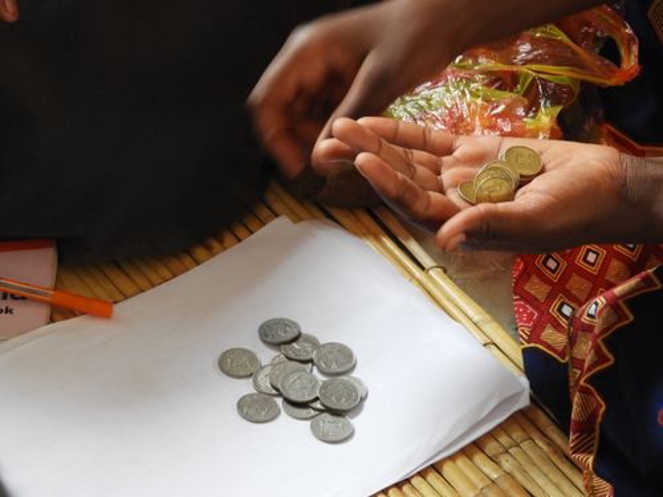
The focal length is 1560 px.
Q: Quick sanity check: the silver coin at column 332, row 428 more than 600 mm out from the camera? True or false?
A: True
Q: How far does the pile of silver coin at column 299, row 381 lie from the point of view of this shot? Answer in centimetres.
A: Approx. 86.9 cm
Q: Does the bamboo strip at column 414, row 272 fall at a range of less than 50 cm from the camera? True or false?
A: False
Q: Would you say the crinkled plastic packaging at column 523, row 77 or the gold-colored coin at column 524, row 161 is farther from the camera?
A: The crinkled plastic packaging
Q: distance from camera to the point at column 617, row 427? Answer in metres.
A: Approx. 0.827 m
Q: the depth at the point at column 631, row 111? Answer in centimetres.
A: Approx. 97.7 cm
